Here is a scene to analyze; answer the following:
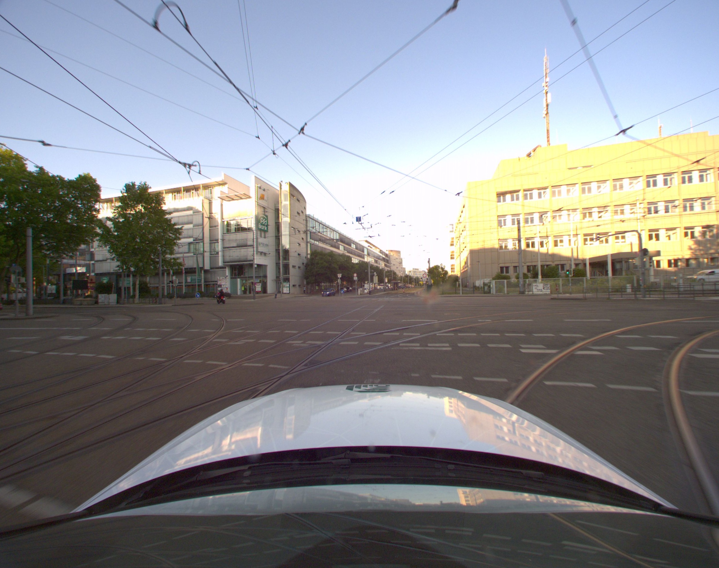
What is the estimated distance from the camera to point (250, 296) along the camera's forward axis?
51.9m

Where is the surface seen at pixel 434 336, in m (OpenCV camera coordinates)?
(2.18, 1.64, 8.34)

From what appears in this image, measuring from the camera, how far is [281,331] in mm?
10035

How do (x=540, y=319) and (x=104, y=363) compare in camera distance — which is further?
(x=540, y=319)

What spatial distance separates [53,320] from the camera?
17.0m

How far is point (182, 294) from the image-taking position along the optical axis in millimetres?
52120

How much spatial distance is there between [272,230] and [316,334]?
190ft

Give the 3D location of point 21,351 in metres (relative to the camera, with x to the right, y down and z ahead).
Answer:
(-9.74, 1.93, 7.63)

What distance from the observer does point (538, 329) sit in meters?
9.01

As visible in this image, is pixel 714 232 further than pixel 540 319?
Yes

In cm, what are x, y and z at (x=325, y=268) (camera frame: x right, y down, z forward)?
(-906, -318, 6184)

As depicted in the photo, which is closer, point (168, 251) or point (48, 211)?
point (168, 251)

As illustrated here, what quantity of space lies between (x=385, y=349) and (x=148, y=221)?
130 ft

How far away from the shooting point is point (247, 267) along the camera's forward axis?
196 ft

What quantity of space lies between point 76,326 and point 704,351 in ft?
74.1

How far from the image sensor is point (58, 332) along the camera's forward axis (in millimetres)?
11062

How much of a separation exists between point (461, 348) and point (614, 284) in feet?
135

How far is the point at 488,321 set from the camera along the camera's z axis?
11434 millimetres

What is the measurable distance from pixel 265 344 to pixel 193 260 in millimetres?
64722

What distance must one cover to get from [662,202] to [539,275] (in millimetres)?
23787

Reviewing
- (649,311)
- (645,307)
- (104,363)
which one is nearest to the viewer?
(104,363)

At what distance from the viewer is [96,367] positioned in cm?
588

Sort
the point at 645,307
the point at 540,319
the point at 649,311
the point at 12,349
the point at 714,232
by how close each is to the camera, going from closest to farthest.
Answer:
the point at 12,349
the point at 540,319
the point at 649,311
the point at 645,307
the point at 714,232
